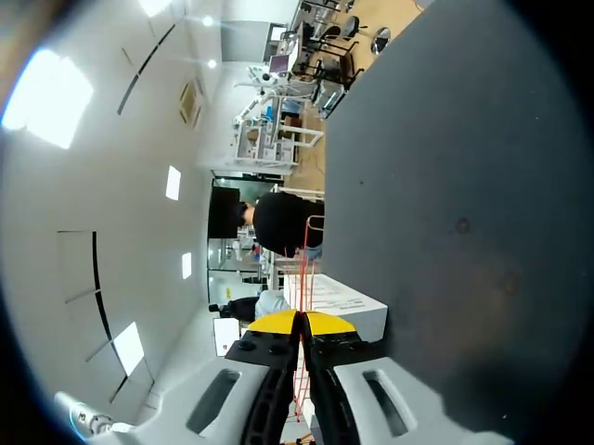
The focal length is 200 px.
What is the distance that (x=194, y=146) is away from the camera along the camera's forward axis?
3918 millimetres

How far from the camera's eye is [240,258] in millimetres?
3271

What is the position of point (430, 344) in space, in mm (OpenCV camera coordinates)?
(158, 146, 171)

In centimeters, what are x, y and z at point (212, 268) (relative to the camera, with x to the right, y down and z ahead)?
(-270.9, 125.3, 535.8)

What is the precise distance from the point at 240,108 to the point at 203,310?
5904mm

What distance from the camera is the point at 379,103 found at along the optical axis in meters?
0.293

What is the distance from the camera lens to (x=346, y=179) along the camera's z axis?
1.404 feet

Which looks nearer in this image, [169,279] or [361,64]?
[361,64]

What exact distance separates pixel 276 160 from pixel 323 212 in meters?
3.396

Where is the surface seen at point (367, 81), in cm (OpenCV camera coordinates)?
(14.1, -31.6, 32.0)

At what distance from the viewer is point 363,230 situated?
35.7cm

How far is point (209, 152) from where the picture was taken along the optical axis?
4.296 m

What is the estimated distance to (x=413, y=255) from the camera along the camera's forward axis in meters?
0.229

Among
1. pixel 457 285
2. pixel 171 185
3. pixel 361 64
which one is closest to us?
pixel 457 285

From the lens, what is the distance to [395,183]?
26.9 centimetres

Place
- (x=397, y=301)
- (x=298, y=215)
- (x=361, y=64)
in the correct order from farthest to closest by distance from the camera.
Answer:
(x=361, y=64), (x=298, y=215), (x=397, y=301)

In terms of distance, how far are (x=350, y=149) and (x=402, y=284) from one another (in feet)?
1.009

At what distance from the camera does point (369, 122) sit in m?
0.330

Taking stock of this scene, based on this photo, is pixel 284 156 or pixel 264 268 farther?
pixel 284 156

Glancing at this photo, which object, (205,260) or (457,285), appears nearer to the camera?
(457,285)

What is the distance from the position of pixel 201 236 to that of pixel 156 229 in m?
2.982

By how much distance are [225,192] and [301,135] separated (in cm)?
271.0

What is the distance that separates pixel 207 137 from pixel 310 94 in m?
3.237
